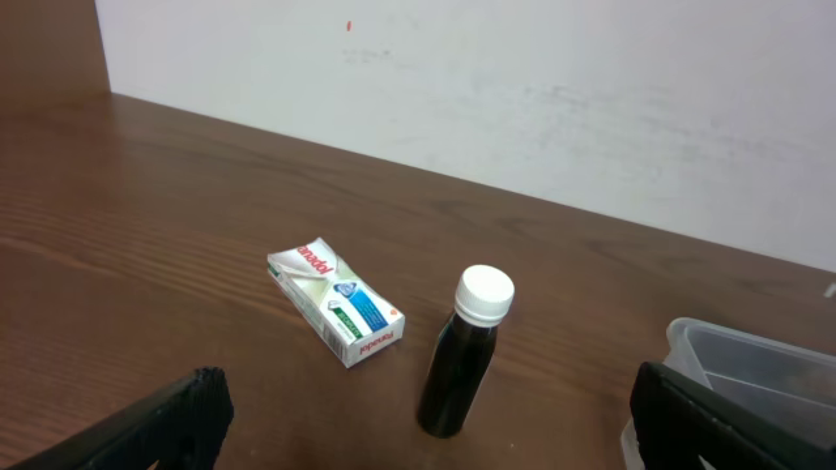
- In a horizontally flipped copy of this photo, which side would the smooth white Panadol packet at pixel (355, 320) be on compared with the white cap at pixel (486, 286), left or right?
= right
- If a push sent the smooth white Panadol packet at pixel (355, 320) sliding toward the white cap at pixel (486, 286), which direction would it head from the camera's viewpoint, left or right?
= right
